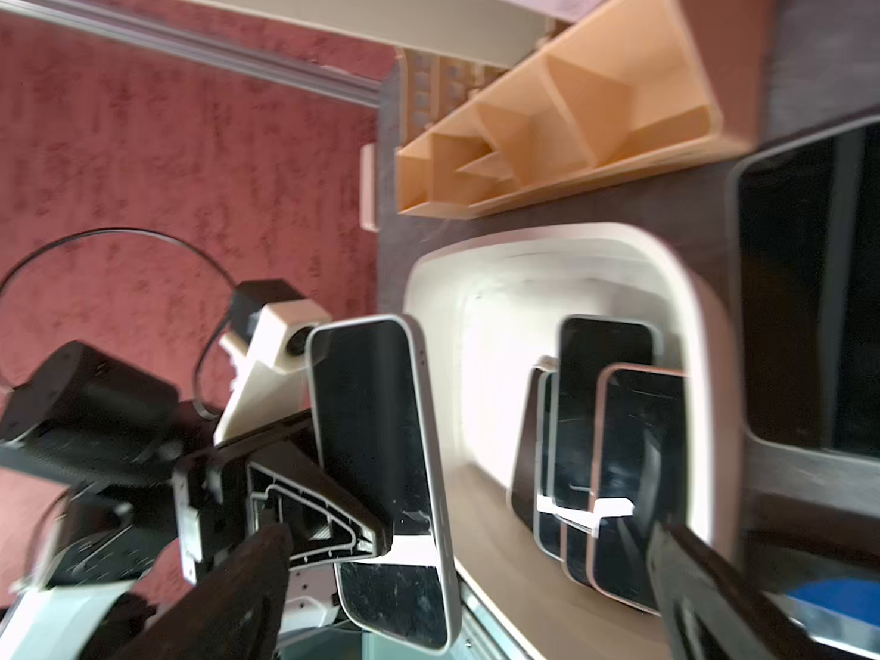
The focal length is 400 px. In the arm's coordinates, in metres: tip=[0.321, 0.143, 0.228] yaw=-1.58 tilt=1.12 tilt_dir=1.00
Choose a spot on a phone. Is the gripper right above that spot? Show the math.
Phone: pixel (370, 393)
Where the gripper would land: (830, 440)
Offset right in the picture ≈ -0.111 m
Offset up in the picture ≈ 0.020 m
Picture right, in the arm's axes = (cos(yaw), sin(yaw)) = (cos(-1.58), sin(-1.58)) = (-0.009, -1.000)
Picture up, in the arm's axes = (-sin(yaw), cos(yaw)) = (1.000, -0.009)
Move = offset right × picture right + offset up × picture up = -0.111 × (-0.009, -1.000) + 0.020 × (1.000, -0.009) = (0.021, 0.111) m
Target = tip + move = (0.321, 0.143) + (0.021, 0.111) = (0.342, 0.254) m
Distance to move = √(0.021² + 0.111²) = 0.113 m
Lined up (within 0.02 m)? 0.113 ≥ 0.02, so no
